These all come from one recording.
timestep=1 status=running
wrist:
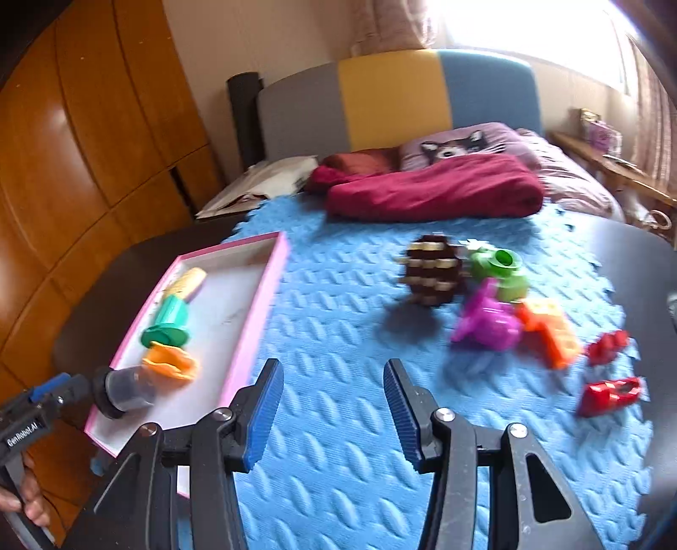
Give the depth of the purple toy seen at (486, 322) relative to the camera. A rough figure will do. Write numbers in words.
Sixteen centimetres.
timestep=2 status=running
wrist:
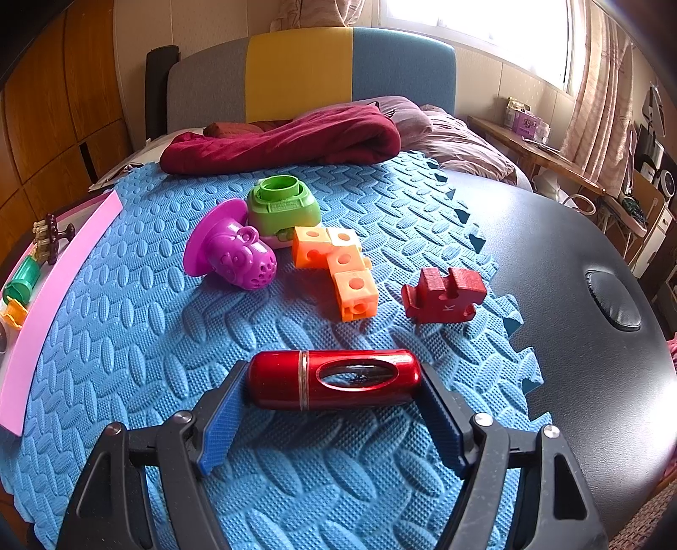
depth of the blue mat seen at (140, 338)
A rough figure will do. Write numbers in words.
Thirteen centimetres.
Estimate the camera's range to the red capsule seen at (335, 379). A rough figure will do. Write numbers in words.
Ten centimetres.
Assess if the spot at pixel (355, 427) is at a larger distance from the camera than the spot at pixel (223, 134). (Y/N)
N.
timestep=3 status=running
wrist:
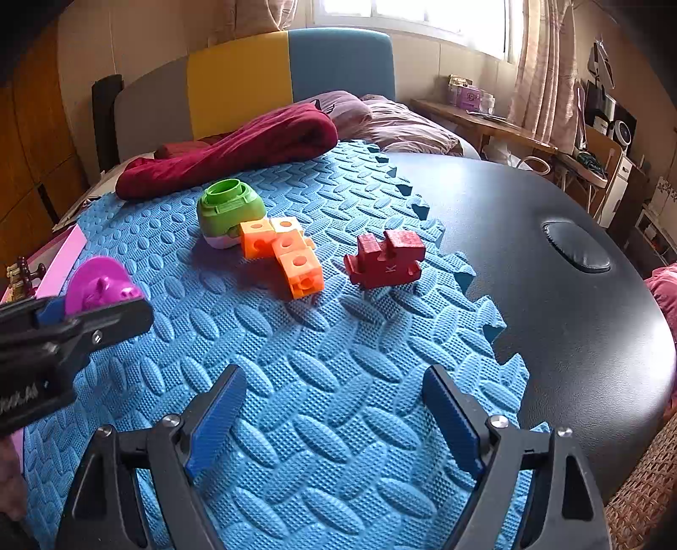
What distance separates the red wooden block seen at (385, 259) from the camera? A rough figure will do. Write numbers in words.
Fourteen centimetres.
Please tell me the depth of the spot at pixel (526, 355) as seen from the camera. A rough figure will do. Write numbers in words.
Twelve centimetres.
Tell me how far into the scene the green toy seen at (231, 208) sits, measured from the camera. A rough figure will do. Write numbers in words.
Sixteen centimetres.
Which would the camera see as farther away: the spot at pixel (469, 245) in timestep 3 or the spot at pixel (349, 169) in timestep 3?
The spot at pixel (349, 169) in timestep 3.
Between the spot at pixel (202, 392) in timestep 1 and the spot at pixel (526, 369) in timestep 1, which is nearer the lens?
The spot at pixel (526, 369) in timestep 1.
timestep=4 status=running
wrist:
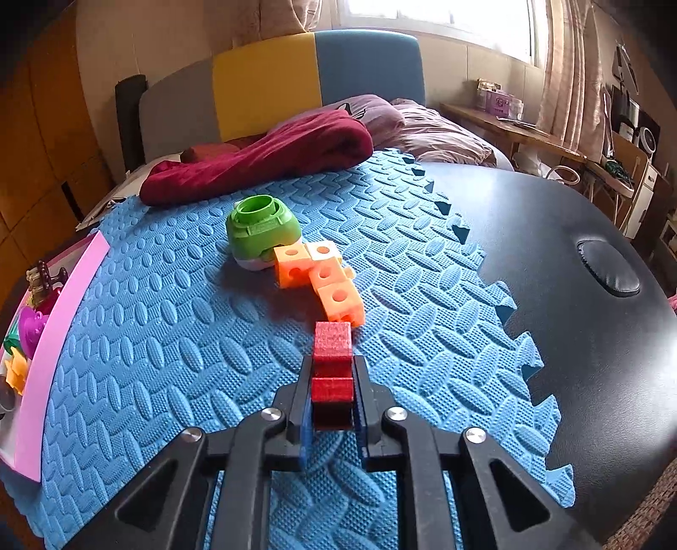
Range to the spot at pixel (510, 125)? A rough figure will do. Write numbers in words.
Sixty-six centimetres.
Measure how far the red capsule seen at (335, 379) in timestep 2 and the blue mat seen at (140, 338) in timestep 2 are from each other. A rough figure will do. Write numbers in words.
Thirteen centimetres.
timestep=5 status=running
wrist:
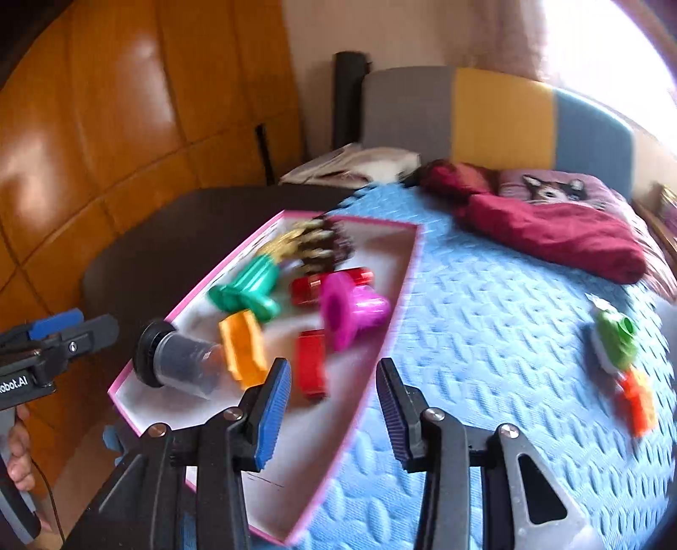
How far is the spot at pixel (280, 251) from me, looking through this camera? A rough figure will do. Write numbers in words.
Twenty-six centimetres.
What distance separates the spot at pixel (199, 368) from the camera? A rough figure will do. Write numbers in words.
Fifteen centimetres.
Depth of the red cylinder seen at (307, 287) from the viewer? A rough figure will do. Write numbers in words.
Twenty-two centimetres.
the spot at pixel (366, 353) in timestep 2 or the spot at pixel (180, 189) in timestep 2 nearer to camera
The spot at pixel (366, 353) in timestep 2.
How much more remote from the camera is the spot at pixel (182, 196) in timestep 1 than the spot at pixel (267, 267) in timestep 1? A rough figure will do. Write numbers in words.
Eighty-four centimetres.
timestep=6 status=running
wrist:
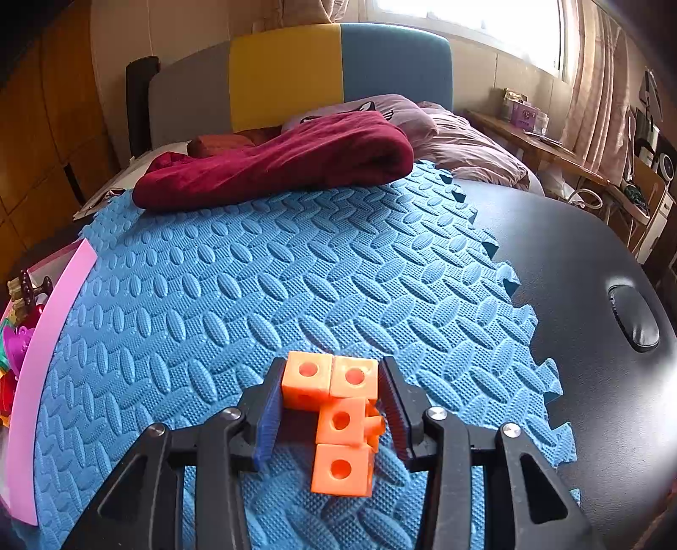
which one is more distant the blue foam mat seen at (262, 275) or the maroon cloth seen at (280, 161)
The maroon cloth.
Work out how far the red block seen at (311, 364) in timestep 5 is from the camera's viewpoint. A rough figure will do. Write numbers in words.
Fifteen centimetres.
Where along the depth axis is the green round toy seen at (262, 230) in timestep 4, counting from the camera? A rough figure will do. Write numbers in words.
Sixteen centimetres.
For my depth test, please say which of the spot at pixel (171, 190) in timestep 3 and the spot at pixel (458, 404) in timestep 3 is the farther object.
The spot at pixel (171, 190) in timestep 3.
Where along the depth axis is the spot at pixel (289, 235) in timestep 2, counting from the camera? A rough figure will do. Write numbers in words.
Sixteen centimetres.
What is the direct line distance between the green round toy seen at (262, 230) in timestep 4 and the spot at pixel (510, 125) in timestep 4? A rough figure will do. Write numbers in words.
One hundred eight centimetres.
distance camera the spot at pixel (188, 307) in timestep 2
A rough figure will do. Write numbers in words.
Fifteen centimetres.
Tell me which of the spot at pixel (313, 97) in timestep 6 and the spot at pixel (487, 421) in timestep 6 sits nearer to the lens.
The spot at pixel (487, 421) in timestep 6.
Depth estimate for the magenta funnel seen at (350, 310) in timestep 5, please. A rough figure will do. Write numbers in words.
Seventeen centimetres.
